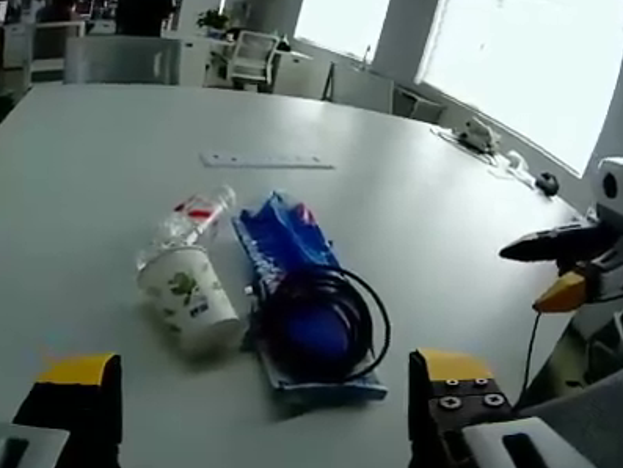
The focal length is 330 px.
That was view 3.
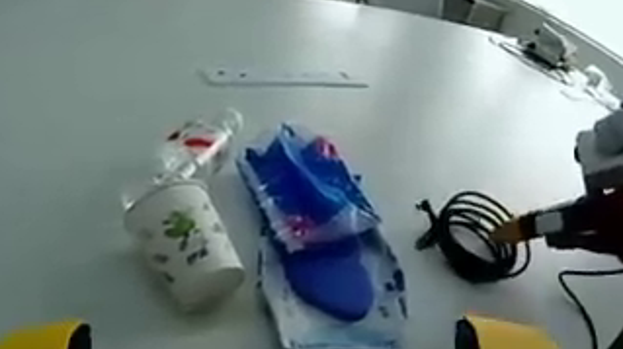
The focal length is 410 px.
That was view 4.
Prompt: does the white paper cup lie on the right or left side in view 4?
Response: left

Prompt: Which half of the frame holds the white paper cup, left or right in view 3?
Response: left

